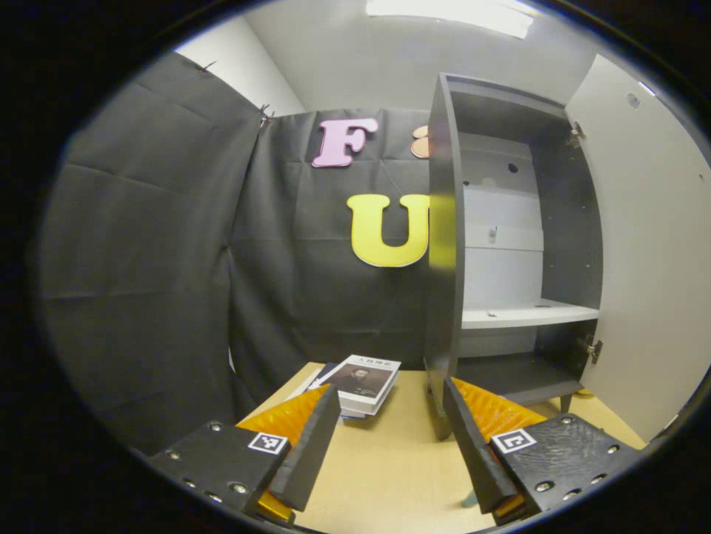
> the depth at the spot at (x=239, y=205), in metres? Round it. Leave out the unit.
0.97
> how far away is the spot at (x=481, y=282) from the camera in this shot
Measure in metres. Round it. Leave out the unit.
0.62
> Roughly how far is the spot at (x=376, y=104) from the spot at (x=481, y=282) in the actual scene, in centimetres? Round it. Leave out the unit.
271
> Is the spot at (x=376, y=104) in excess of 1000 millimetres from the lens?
Yes
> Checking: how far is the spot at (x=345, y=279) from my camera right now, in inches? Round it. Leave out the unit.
36
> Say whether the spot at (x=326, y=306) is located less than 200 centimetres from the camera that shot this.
Yes
